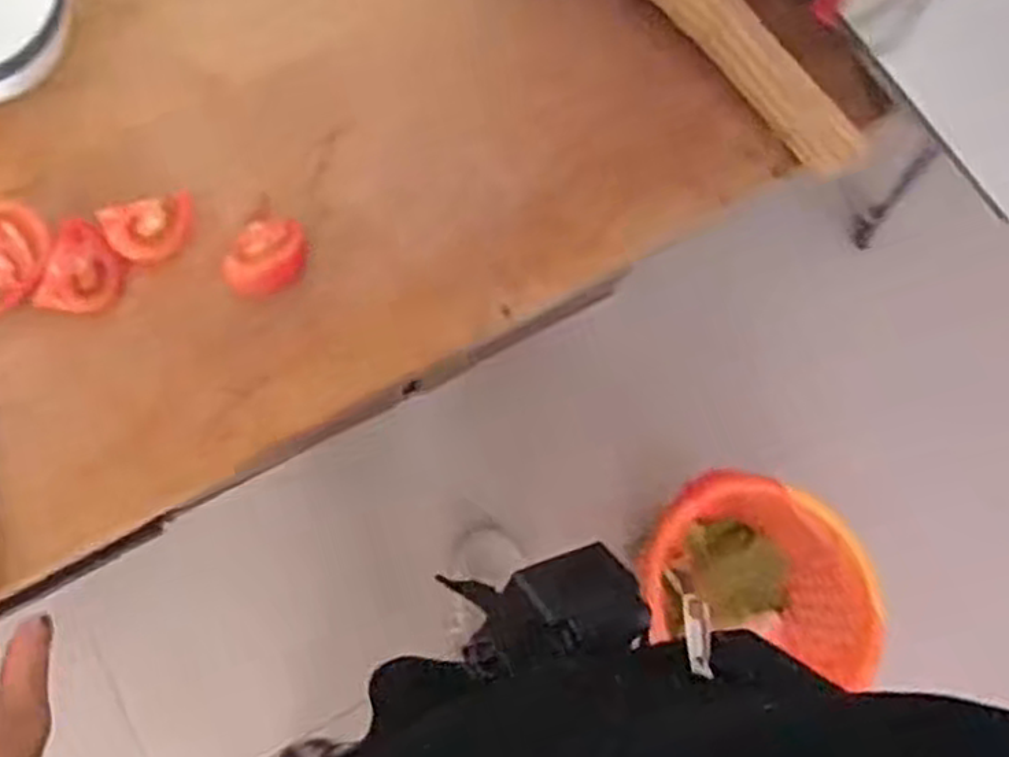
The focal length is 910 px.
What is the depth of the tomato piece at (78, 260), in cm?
59.3
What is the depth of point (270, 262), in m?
0.584
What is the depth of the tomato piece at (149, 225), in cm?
60.5
